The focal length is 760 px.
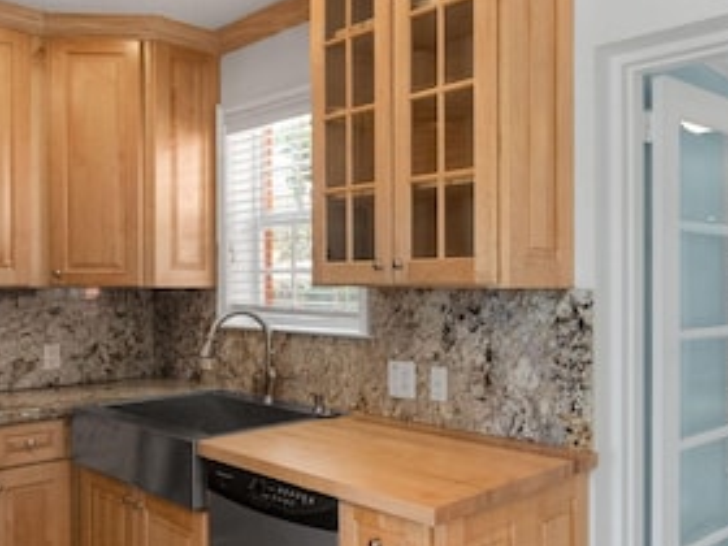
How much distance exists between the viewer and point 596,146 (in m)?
2.10

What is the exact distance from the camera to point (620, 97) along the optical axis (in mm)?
2096

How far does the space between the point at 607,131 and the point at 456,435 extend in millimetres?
1050

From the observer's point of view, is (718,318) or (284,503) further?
(718,318)

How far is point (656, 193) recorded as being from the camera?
2.17m

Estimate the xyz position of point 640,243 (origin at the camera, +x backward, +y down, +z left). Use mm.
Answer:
(-2129, -86, -818)

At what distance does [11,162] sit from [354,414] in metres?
1.82

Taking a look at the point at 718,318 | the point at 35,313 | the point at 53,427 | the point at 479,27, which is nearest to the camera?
the point at 479,27

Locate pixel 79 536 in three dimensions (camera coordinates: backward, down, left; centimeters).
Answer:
(-314, 105, 110)

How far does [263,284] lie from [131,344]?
37.7 inches

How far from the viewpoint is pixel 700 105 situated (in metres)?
2.35

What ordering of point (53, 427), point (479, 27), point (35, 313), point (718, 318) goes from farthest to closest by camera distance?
1. point (35, 313)
2. point (53, 427)
3. point (718, 318)
4. point (479, 27)

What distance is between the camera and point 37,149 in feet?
11.4

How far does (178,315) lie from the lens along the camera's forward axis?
4.01 m

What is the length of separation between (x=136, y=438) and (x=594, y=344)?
1.58 metres

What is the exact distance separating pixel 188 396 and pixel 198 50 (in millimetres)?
1561

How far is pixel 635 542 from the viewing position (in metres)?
2.09

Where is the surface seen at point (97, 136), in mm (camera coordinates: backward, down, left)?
(-3504, -576, 1114)

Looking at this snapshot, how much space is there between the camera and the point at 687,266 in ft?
7.77

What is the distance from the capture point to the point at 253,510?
7.13ft

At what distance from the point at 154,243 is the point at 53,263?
1.39ft

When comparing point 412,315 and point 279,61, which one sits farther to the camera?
point 279,61

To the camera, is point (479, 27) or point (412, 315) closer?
point (479, 27)
